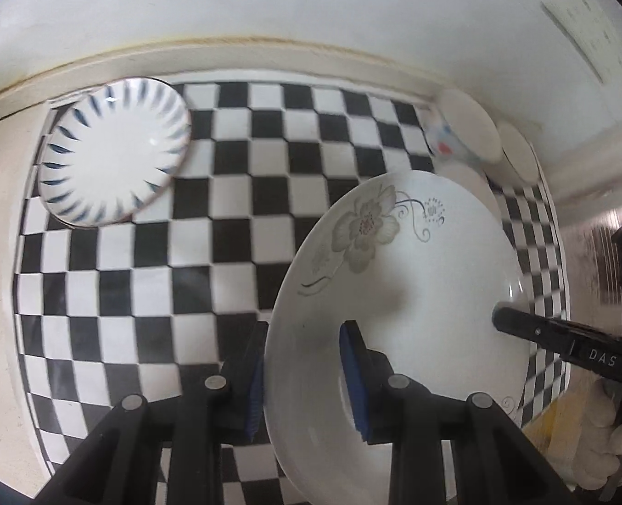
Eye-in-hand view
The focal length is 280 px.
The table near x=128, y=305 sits 23.8 cm from the camera.
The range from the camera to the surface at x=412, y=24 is 25.4 cm.
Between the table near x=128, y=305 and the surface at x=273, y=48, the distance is 35.8 cm.
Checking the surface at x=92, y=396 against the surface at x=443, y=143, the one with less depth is the surface at x=92, y=396.
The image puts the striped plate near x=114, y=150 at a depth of 25.1 cm.
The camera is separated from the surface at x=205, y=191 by 28.3 cm.
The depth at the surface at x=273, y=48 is 30.1 cm.
